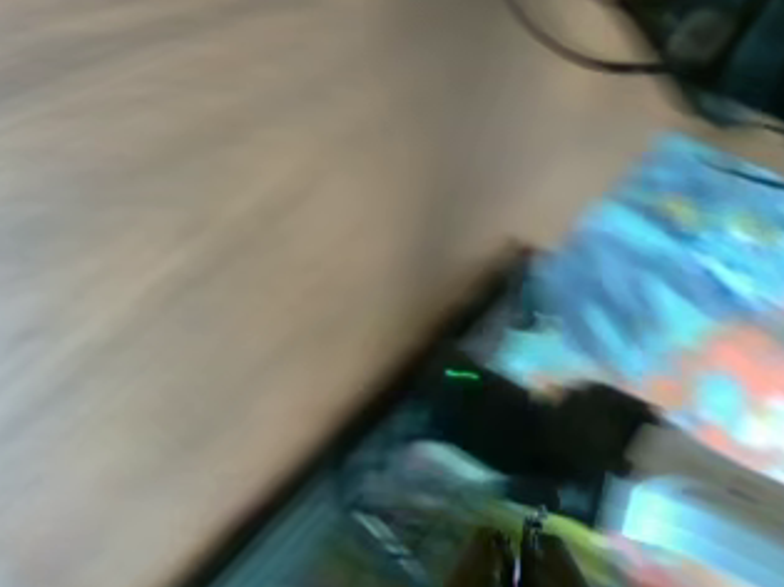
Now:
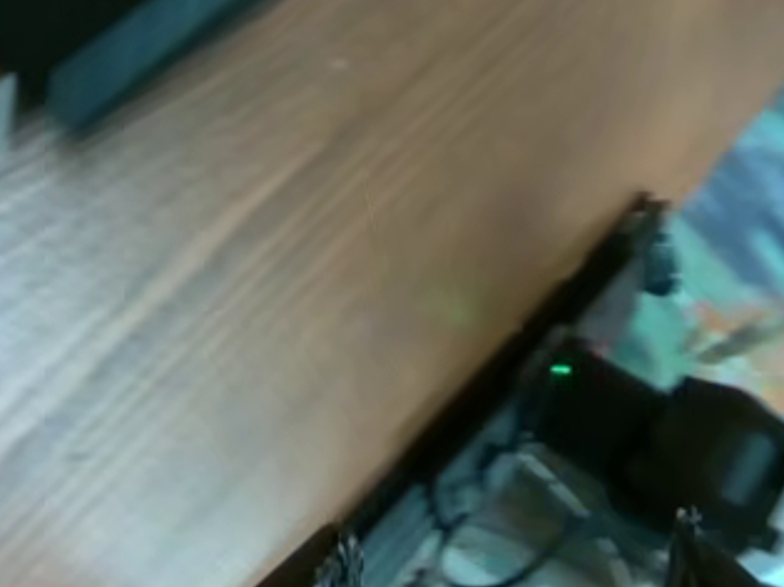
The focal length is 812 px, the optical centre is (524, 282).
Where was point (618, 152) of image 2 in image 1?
[502, 203]
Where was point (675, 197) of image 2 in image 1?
[540, 246]
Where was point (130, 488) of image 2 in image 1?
[133, 413]
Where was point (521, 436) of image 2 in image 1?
[415, 429]
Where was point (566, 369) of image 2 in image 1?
[457, 373]
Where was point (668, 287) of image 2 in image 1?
[530, 324]
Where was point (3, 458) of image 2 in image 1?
[65, 360]
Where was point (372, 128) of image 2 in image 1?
[347, 146]
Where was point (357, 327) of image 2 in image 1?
[307, 309]
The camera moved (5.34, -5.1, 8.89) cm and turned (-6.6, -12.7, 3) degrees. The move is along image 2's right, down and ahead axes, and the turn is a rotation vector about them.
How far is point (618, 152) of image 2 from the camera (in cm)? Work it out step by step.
Same point in image 1: (502, 203)
Lens distortion: small
With the camera's turn undone = (502, 203) rotated by (6.6, 12.7, -3) degrees = (679, 101)
Shift in x = 679 - 618 = 61 px
Pixels from centre = 679 - 524 = 155 px
Depth = (focal length * move right - pixels from centre * move ahead) / shift = (812 * 5.34 - 155 * 8.89) / 61 = (4336.08 - 1377.95) / 61 = 2958.13 / 61 = 48.5 cm
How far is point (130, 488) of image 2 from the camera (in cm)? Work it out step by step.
Same point in image 1: (133, 413)
Lens distortion: small
With the camera's turn undone = (133, 413) rotated by (6.6, 12.7, -3) degrees = (344, 326)
Shift in x = 344 - 130 = 214 px
Pixels from centre = 344 - 524 = -180 px
Depth = (focal length * move right - pixels from centre * move ahead) / shift = (812 * 5.34 - (-180) * 8.89) / 214 = (4336.08 - (-1600.2)) / 214 = 5936.28 / 214 = 27.7 cm
